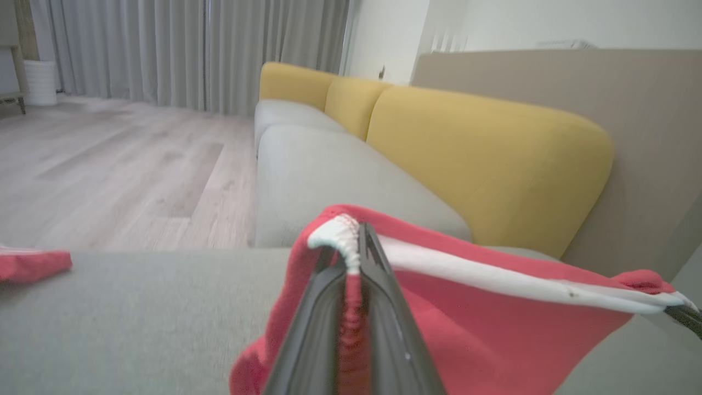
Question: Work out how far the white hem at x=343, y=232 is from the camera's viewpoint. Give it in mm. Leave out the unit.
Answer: 87

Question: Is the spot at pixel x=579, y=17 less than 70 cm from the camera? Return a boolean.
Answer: False

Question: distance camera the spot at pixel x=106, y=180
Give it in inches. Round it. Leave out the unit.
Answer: 49

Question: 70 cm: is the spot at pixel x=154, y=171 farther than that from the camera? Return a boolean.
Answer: True

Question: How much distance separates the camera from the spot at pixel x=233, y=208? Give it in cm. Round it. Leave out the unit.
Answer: 125

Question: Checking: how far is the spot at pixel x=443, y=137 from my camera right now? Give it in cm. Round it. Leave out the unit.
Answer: 97

